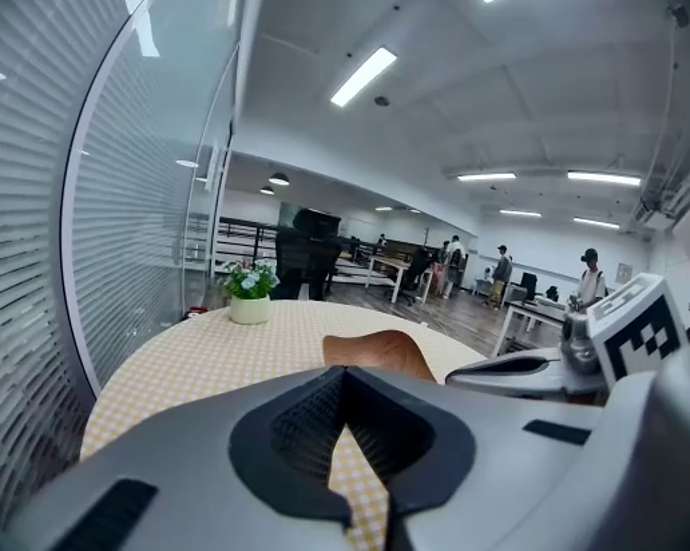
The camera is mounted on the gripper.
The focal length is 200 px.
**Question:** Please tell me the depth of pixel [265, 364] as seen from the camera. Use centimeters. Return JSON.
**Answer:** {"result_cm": 41.1}

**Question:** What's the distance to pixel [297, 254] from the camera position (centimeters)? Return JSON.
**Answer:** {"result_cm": 139.2}

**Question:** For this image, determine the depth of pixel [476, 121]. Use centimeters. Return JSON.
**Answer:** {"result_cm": 269.3}

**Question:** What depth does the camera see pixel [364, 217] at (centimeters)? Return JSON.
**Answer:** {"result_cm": 524.9}

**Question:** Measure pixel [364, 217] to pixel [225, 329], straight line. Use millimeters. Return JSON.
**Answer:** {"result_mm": 5122}

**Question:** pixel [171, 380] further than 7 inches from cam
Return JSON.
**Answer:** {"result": true}

